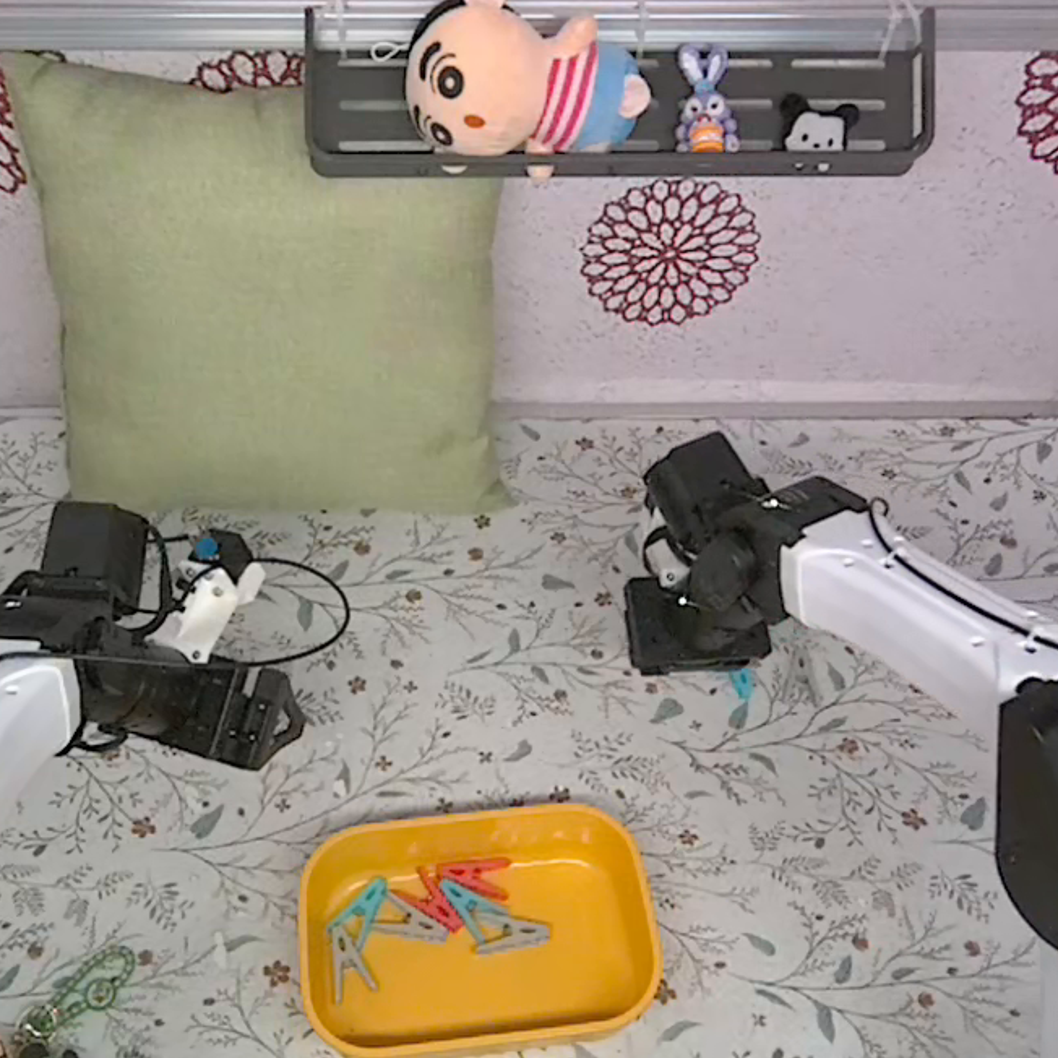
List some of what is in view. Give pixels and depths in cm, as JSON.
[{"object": "teal clothespin", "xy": [464, 903], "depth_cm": 90.1}, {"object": "yellow plastic storage box", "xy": [503, 925], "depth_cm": 89.2}, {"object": "grey clothespin", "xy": [344, 953], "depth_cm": 87.4}, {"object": "green cushion pillow", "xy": [275, 291], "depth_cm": 99.7}]
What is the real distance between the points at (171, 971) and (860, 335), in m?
0.88
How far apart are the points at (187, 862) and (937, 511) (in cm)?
76.0
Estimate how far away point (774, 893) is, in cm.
92.3
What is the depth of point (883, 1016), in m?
0.86
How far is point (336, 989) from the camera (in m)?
0.86
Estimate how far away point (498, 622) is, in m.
1.08
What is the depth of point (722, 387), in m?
1.28
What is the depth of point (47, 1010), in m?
0.85
